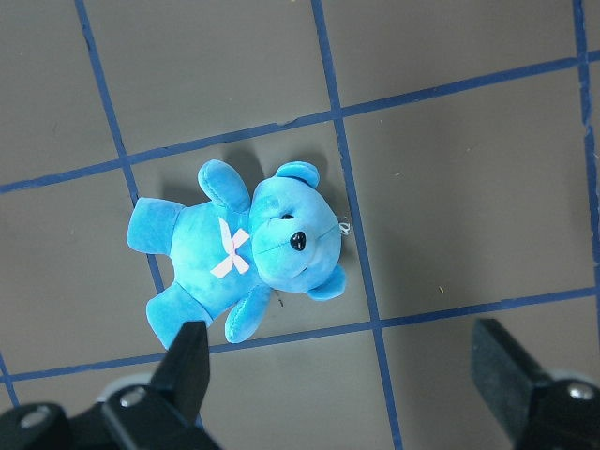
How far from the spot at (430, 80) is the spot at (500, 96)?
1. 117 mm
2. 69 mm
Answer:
2
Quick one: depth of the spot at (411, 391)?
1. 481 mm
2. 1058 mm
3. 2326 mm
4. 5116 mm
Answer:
1
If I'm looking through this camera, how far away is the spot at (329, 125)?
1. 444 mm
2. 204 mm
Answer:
1
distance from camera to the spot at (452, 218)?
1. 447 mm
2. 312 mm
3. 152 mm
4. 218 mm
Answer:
1
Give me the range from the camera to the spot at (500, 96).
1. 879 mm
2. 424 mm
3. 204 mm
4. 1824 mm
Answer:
2
